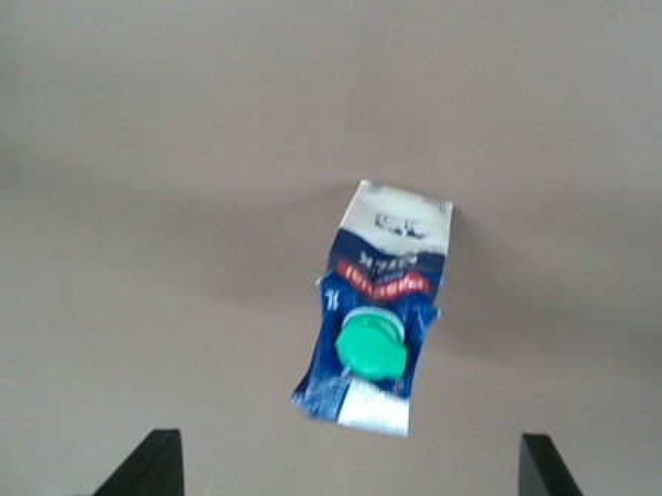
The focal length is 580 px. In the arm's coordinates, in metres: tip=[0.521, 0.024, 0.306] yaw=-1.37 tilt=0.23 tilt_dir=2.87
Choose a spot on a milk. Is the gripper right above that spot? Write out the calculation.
Milk: at (378, 326)
Spot straight below the gripper: (414, 209)
Gap right in the image ≈ -0.007 m
Gap up in the image ≈ -0.014 m
Image right, in the arm's axes = (cos(yaw), sin(yaw)) = (cos(-1.37), sin(-1.37)) = (0.199, -0.980)
Image up, in the arm's axes = (-sin(yaw), cos(yaw)) = (0.980, 0.199)
Move = gap right × image right + gap up × image up = -0.007 × (0.199, -0.980) + (-0.014) × (0.980, 0.199) = (-0.015, 0.004) m
Goal = tip + move = (0.521, 0.024) + (-0.015, 0.004) = (0.506, 0.028) m
Distance to move = √((-0.015)² + 0.004²) = 0.016 m
Lined up (within 0.02 m)? 0.016 < 0.02, so yes
